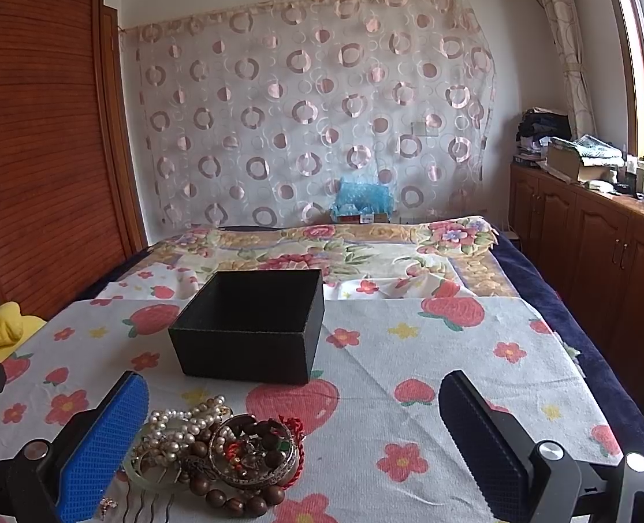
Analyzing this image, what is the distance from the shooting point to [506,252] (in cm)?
119.8

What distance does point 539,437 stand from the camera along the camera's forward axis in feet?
0.705

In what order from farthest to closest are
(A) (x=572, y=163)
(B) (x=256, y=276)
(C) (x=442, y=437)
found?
(A) (x=572, y=163), (B) (x=256, y=276), (C) (x=442, y=437)

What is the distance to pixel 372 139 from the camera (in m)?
2.070

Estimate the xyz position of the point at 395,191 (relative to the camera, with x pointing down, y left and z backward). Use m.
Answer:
(-0.433, -0.462, -2.160)

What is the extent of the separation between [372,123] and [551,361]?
196.7 cm

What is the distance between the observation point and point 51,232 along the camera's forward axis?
912mm

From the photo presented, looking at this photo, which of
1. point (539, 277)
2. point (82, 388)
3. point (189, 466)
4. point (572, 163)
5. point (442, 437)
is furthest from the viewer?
point (572, 163)

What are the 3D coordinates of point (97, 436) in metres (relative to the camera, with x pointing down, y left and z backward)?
(0.043, 0.055, -0.068)

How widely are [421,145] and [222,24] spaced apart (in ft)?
4.785

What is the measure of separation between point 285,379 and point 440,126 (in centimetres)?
204.4

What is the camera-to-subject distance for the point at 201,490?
0.603ft

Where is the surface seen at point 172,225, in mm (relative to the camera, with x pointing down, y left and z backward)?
(-259, 1031, -2319)

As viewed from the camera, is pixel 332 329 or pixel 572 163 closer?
pixel 332 329

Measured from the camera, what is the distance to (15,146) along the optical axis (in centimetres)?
72.6

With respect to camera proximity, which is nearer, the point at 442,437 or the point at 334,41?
the point at 442,437

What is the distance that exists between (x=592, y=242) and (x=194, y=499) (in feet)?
5.478

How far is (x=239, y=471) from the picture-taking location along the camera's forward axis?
20.6cm

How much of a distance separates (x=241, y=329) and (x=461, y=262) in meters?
0.969

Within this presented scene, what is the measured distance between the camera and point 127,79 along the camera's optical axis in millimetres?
1940

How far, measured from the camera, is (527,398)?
0.257m

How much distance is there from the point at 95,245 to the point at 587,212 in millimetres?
2060

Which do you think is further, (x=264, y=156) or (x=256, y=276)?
(x=264, y=156)
